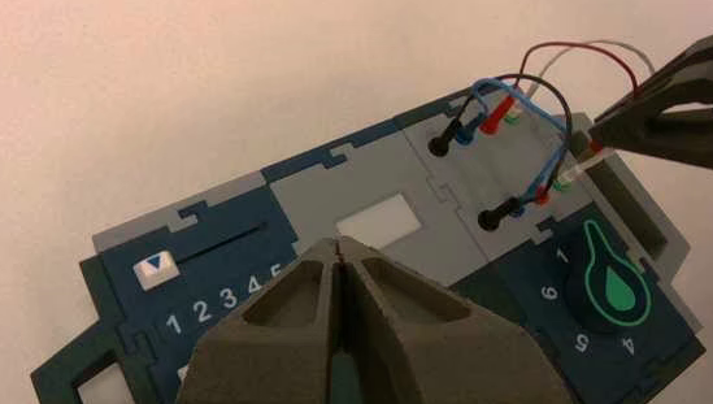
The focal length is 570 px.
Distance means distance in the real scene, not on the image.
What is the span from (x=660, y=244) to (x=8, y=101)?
0.467 m

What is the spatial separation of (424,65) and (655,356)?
0.964 ft

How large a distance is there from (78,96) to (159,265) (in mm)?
194

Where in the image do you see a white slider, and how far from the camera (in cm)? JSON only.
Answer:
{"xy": [156, 266], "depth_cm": 28.3}

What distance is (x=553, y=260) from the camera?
1.195 feet

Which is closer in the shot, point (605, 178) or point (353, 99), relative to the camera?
point (605, 178)

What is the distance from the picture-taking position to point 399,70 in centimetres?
50.8

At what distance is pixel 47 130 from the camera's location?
0.382m

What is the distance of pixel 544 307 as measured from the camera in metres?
0.348

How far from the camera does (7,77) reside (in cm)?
38.8

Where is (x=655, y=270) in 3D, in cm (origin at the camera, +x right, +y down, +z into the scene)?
(19.1, 4.4, 38.5)

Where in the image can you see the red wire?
(612, 55)

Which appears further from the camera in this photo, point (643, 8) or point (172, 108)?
point (643, 8)

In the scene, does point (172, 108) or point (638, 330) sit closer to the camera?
point (638, 330)

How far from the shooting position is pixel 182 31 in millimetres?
452

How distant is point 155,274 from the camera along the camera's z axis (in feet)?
0.924

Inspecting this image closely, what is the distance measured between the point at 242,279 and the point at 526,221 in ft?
0.609

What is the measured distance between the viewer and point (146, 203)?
384mm

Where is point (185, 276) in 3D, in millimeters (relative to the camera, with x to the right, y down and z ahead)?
(-89, 38, 287)
